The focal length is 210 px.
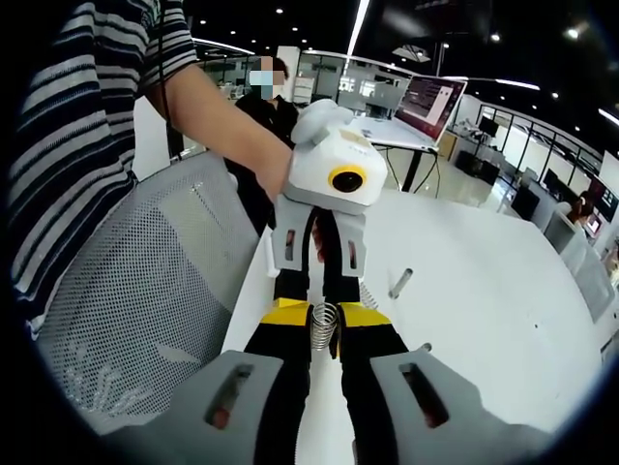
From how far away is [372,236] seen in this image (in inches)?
16.42

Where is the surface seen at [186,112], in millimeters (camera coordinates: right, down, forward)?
(-163, -136, 187)

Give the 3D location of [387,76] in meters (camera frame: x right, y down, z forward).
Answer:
(1.774, -3.788, 4.073)

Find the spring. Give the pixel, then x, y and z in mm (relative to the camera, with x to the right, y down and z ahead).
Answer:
[326,328], at (5, 65, 114)

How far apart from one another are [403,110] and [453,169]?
4119mm

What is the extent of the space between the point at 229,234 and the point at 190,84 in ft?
0.739

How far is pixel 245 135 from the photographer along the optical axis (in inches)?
8.07

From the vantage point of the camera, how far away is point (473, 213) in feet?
1.939

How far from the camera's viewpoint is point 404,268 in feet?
1.147

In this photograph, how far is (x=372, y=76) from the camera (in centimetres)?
414.5

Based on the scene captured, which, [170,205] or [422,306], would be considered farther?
[422,306]

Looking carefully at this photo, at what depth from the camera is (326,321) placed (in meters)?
0.115

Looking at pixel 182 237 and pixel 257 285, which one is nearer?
pixel 182 237

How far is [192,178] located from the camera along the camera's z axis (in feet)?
0.747

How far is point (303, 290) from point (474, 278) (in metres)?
0.409

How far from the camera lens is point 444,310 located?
27.4cm

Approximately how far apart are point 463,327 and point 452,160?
16.469ft

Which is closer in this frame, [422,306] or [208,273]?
[208,273]
